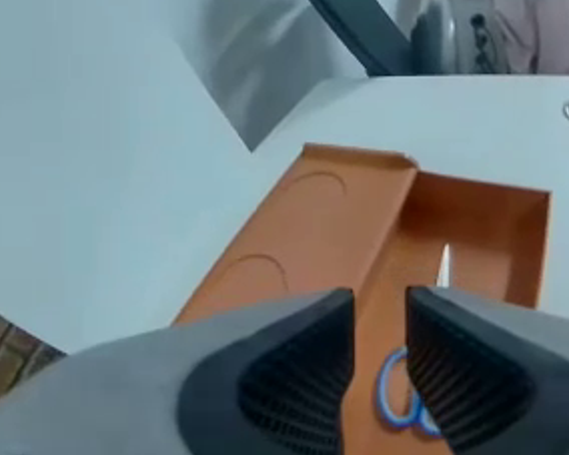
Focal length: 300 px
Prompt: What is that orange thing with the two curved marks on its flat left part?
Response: It is an open orange box.

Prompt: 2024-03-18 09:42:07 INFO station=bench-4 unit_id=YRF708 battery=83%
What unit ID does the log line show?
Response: The unit ID in the log line is YRF708.

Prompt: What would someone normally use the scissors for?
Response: Cutting paper or similar materials

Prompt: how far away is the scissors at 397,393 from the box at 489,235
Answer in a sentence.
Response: A straight line from the box at 489,235 to the scissors at 397,393 would be 15.6 centimeters long.

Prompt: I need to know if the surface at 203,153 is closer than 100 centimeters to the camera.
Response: yes

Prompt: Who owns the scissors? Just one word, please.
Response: Unknown

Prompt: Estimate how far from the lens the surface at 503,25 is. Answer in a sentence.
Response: From where the picture was taken, the surface at 503,25 is about 39.4 centimeters away.

